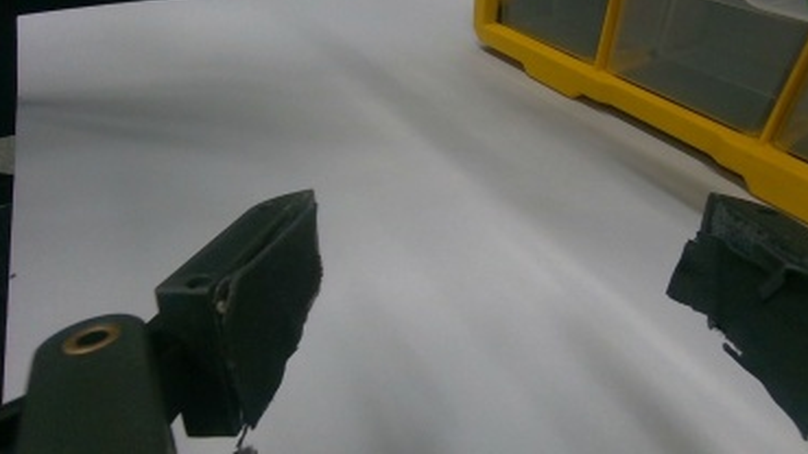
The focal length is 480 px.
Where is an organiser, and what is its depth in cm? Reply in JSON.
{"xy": [708, 51], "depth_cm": 27.8}
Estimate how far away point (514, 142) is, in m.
0.31
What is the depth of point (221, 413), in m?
0.07
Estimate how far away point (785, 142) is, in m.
0.26
